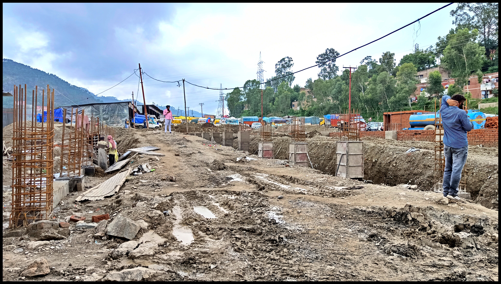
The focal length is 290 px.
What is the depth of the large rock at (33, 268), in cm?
285.5
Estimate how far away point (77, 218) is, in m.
4.898
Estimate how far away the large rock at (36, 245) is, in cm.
367.8
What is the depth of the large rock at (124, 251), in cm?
352.7
